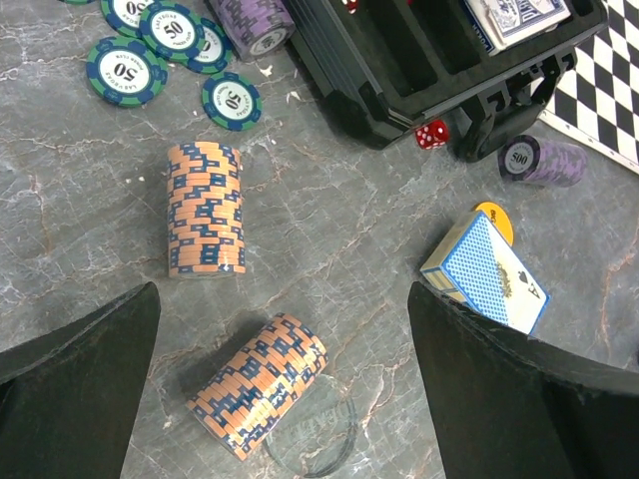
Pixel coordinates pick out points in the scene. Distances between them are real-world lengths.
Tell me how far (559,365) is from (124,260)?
0.671ft

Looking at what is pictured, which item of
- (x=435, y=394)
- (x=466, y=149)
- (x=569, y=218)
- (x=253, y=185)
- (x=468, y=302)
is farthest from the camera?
(x=569, y=218)

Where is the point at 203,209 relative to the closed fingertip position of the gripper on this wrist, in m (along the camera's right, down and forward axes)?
(-0.045, -0.034, 0.062)

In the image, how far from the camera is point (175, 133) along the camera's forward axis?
0.252 m

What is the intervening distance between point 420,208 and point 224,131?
0.160 m

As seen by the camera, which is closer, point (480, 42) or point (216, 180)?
point (216, 180)

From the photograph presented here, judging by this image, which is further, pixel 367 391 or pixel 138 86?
pixel 367 391

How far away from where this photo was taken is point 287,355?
21.6cm

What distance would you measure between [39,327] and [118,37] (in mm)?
164

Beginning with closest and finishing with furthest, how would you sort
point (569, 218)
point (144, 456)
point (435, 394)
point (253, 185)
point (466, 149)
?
point (435, 394)
point (144, 456)
point (253, 185)
point (466, 149)
point (569, 218)

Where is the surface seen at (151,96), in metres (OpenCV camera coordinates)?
(-0.096, -0.081, 0.238)

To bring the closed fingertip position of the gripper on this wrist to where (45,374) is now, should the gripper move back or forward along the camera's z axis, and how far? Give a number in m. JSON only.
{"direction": "back", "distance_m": 0.073}

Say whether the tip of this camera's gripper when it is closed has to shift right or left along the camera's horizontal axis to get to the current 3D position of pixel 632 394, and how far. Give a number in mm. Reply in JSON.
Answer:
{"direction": "right", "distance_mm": 53}

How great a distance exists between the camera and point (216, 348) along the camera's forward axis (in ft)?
0.778

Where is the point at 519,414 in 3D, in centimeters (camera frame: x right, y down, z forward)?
(3.7, 3.2, 8.2)

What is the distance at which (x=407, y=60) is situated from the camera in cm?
29.9

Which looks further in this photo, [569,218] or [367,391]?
[569,218]

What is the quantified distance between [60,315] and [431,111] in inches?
9.57

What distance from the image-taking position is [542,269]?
0.396 m

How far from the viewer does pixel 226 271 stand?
0.695 ft

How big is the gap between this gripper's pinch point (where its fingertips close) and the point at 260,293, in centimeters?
11.2

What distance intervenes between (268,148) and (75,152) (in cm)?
11.4

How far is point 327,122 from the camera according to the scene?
310 millimetres

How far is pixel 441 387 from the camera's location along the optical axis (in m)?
0.121

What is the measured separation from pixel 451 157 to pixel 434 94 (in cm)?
9.5

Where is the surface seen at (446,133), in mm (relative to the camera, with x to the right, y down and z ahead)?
(99, -83, 346)

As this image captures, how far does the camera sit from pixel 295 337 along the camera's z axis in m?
0.222
